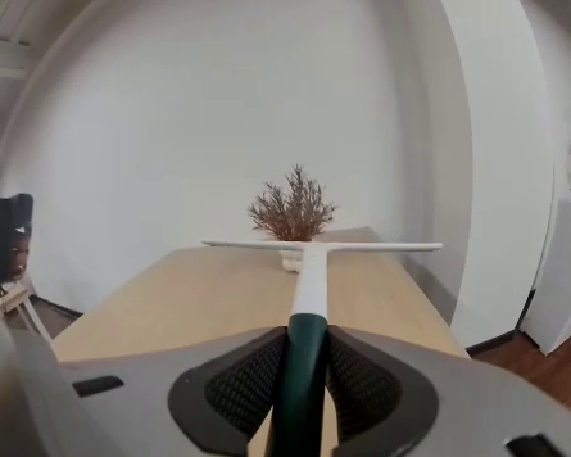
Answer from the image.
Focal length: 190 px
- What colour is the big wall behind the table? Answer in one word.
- White
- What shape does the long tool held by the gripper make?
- A T shape
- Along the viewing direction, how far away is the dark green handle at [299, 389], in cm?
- I'd say 9 centimetres.
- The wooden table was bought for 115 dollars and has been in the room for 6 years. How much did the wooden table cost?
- 115 dollars
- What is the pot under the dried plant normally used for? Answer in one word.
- Planting
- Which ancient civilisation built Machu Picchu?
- The Inca
